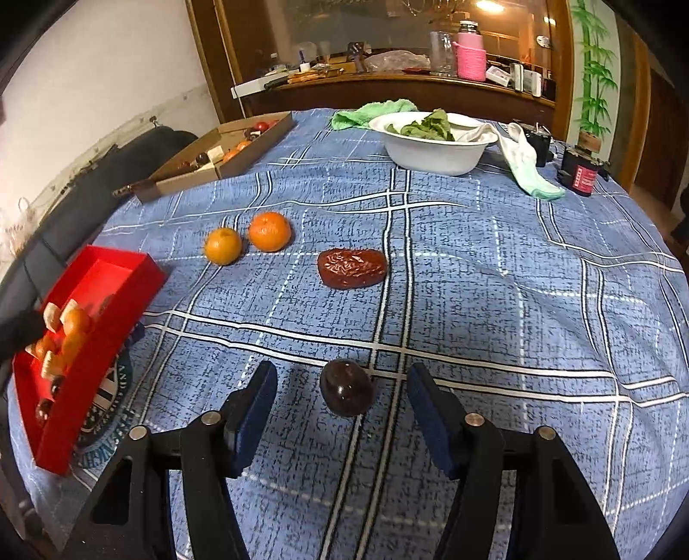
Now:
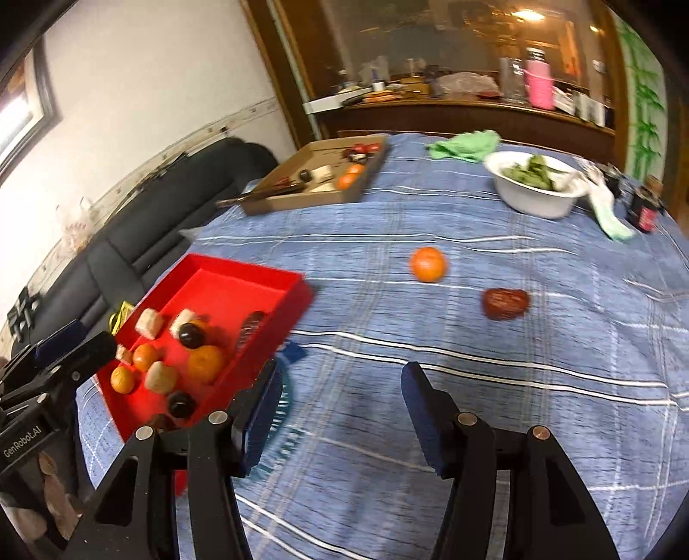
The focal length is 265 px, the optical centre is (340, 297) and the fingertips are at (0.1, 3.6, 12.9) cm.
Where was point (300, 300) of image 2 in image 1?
[150, 280]
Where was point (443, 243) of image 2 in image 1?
[301, 208]
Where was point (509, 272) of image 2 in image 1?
[367, 232]
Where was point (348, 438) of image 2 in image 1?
[161, 421]
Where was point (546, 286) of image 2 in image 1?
[416, 245]
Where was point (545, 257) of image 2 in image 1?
[424, 213]
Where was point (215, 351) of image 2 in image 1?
[79, 335]
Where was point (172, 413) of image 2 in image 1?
[52, 396]
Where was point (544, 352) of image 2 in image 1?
[402, 329]
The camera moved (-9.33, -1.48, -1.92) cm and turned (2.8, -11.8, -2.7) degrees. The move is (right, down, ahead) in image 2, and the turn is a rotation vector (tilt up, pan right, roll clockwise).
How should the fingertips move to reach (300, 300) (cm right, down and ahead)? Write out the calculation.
Same point in image 1: (150, 280)
Lens distortion: too large to triangulate
Estimated depth ≈ 24.6 cm
Right of the camera = (x - centre x) · depth / focal length = (300 - 340) · 24.6 / 265 = -3.7 cm
Down from the camera = (y - centre y) · depth / focal length = (300 - 297) · 24.6 / 265 = 0.3 cm
Offset = (right, down, depth) - fingertips = (-3.7, 0.3, 24.6) - (0.1, 3.6, 12.9) = (-3.8, -3.3, 11.7) cm
Between the fingers? no
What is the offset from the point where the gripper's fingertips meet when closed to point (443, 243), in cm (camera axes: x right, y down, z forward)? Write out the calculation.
Same point in image 1: (301, 208)
Lens distortion: too large to triangulate
Estimated depth ≈ 25.9 cm
Right of the camera ≈ 10.8 cm
Down from the camera ≈ -5.6 cm
Offset = (right, down, depth) - fingertips = (10.8, -5.6, 25.9) - (0.1, 3.6, 12.9) = (10.7, -9.2, 13.0) cm
Between the fingers? no
